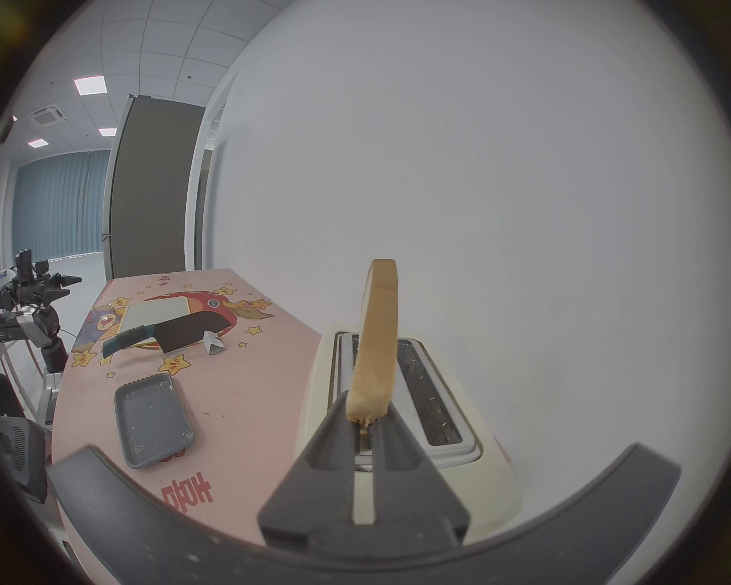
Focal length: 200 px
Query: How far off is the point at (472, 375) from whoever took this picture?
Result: Judging by eye, the point at (472, 375) is 11.0 inches from the camera.
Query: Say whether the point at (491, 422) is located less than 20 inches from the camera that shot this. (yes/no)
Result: yes
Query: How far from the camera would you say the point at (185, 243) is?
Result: The estimated depth of the point at (185, 243) from the camera is 76.2 inches.
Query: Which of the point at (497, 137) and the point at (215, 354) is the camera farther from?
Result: Comparing how far the point at (497, 137) and the point at (215, 354) are from the camera, the farther is the point at (215, 354).
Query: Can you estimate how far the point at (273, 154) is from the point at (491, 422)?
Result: The real-world distance between the point at (491, 422) and the point at (273, 154) is approximately 36.6 inches.
